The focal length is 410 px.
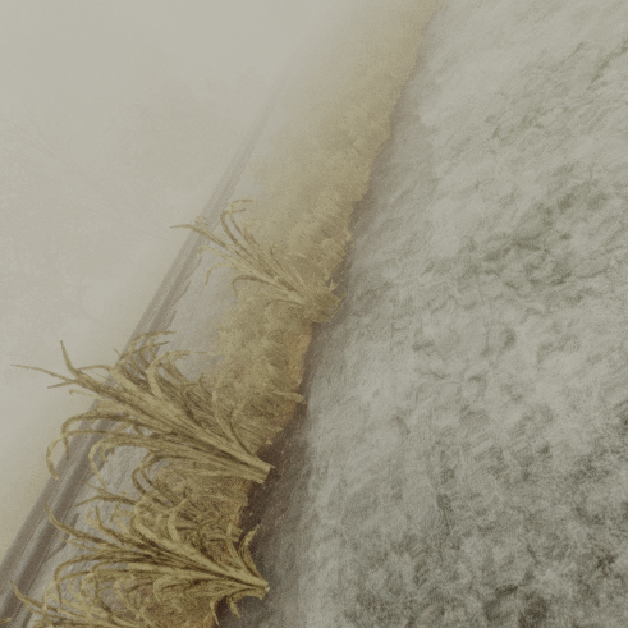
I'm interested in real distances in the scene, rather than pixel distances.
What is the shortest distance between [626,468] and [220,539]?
3104 mm

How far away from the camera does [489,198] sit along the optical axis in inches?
149

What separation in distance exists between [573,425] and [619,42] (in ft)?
12.4

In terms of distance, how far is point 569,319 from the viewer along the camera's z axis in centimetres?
243

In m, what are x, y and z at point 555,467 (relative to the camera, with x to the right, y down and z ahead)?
(1.27, 0.80, 2.01)

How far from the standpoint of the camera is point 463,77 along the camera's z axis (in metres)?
5.92

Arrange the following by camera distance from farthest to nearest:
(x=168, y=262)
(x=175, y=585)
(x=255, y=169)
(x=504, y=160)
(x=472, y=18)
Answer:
(x=168, y=262) > (x=255, y=169) > (x=472, y=18) > (x=504, y=160) > (x=175, y=585)

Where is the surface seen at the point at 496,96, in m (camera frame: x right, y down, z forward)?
(2.22, -2.62, 4.80)

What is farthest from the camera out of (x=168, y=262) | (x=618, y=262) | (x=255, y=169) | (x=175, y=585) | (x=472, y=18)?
(x=168, y=262)

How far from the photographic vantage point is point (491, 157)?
415cm

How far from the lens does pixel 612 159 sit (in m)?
2.90

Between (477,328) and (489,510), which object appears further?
(477,328)

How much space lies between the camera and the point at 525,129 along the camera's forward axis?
396 cm

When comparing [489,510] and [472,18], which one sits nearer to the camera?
[489,510]

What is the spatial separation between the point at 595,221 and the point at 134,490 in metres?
5.16

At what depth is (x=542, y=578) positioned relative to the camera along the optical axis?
1803 mm

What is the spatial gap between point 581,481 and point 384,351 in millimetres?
1966

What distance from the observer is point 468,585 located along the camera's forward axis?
6.66 ft

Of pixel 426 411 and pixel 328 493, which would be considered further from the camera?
pixel 328 493

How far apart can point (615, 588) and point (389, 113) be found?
727 cm

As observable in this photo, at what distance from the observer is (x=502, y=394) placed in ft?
8.22

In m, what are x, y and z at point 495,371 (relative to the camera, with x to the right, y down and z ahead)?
(1.22, 0.38, 2.63)

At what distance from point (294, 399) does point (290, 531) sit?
4.11 ft
